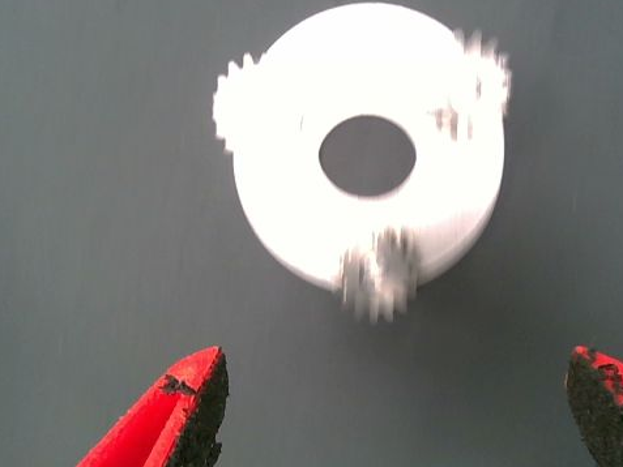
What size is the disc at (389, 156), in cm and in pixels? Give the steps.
True size ≈ 15.0 cm
Opposite edges: (245, 59), (487, 223)
Size in pixels = √((487 − 245)² + (223 − 59)²) = 292 px
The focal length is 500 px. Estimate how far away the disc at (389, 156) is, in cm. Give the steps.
Depth = focal length × true size / size in pixels = 500 × 15.0 / 292 = 25.7 cm
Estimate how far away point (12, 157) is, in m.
0.28
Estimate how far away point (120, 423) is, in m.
0.07
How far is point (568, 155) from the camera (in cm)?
25.7
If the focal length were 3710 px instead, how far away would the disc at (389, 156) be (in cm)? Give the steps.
Depth = focal length × true size / size in pixels = 3710 × 15.0 / 292 = 190.6 cm
